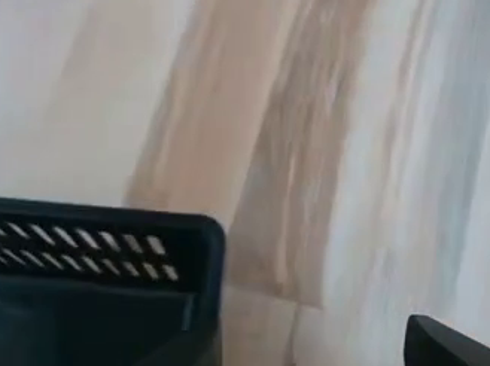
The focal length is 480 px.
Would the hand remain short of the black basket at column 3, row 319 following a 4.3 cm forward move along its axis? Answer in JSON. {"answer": true}
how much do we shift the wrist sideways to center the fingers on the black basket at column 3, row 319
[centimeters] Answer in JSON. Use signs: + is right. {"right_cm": -10.9}
